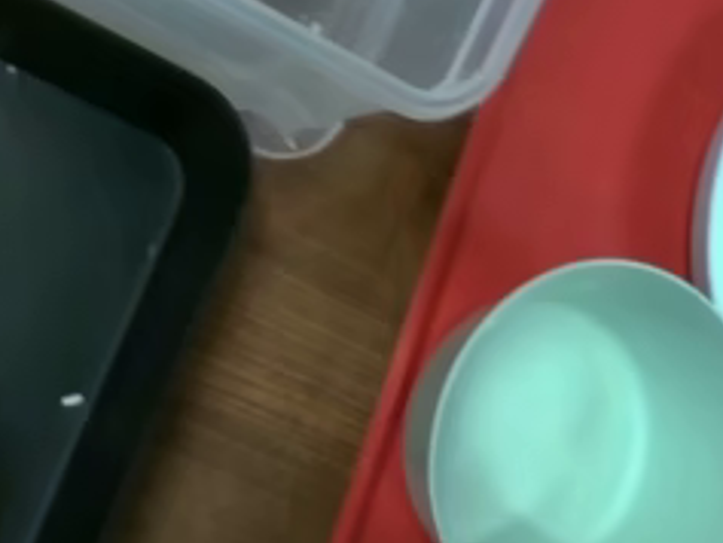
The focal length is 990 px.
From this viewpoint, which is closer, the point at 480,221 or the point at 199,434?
the point at 199,434

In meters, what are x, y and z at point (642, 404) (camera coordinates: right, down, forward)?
(0.098, 0.047, 0.356)

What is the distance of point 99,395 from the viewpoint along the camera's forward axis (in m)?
0.29

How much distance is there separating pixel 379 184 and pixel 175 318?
8.7 centimetres

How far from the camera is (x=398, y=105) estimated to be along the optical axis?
222 mm

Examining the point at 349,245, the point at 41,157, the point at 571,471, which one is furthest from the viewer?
the point at 571,471

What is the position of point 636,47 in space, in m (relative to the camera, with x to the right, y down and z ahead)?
(0.097, -0.079, 0.367)

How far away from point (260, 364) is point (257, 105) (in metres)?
0.08

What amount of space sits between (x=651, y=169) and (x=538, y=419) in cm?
10.0

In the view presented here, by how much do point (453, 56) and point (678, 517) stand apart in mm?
190

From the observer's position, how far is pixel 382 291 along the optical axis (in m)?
0.33

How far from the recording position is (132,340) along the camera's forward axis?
0.955ft

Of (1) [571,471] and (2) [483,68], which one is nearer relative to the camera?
(2) [483,68]

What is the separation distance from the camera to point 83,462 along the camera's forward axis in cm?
28.3

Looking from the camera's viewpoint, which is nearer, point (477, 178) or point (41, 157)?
point (41, 157)

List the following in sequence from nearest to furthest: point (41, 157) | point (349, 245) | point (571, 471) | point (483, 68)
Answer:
point (483, 68)
point (41, 157)
point (349, 245)
point (571, 471)

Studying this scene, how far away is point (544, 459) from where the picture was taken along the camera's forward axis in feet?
1.14

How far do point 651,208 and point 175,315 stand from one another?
0.18 meters

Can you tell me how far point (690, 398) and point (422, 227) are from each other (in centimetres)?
10.8

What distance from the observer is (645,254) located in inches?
14.47

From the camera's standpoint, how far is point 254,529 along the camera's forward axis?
31.0cm

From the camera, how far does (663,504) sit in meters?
0.35

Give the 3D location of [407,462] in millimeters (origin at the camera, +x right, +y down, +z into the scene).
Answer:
(14, 61, 316)
